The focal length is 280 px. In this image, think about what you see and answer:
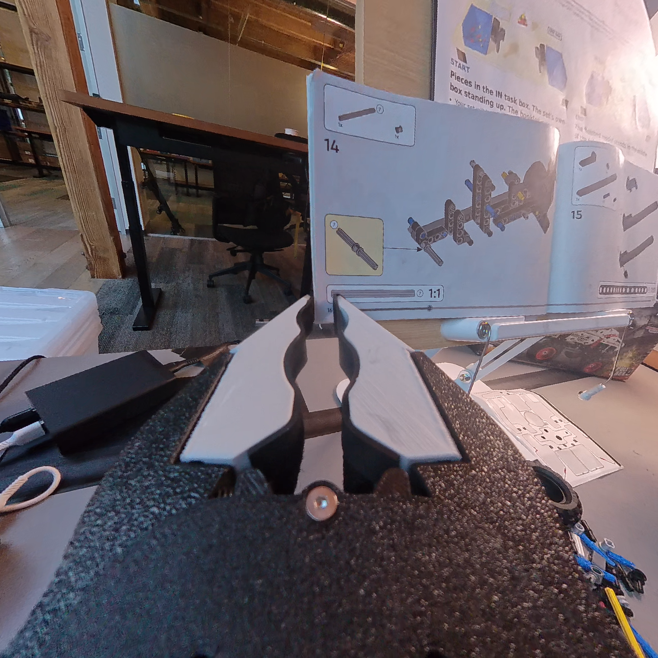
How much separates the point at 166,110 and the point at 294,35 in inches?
69.34

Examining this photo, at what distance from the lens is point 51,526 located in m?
0.188

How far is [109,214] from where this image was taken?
1.879 meters

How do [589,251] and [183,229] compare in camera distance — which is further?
[183,229]

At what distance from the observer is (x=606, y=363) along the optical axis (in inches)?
18.31

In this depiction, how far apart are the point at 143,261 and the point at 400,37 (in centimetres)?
183.0

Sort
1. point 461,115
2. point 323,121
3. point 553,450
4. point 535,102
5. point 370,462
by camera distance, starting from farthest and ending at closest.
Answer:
point 553,450 > point 535,102 > point 461,115 > point 323,121 > point 370,462

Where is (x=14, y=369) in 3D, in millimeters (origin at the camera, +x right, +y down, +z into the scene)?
(-339, 44, 298)

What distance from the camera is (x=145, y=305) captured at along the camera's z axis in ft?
5.591

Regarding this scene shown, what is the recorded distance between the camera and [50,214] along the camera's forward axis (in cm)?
319.6

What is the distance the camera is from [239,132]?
1204 millimetres

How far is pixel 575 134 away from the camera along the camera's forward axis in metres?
0.217

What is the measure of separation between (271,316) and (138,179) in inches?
94.09

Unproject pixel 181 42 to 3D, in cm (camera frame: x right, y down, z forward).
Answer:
(-133.7, -260.5, 250.8)

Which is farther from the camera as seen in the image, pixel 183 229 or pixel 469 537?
pixel 183 229

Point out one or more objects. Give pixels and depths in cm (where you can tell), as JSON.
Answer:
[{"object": "black toy tyre", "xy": [555, 495]}, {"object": "open instruction booklet", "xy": [445, 199], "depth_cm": 16.7}, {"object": "white lidded bin", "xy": [42, 320], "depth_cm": 78.0}, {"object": "grey table", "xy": [623, 409], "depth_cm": 40.9}, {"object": "white book stand", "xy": [555, 325], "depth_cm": 20.2}, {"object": "black power adapter", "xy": [96, 395], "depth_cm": 25.3}]

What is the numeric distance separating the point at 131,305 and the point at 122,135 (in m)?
0.985

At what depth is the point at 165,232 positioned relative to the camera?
326.7cm
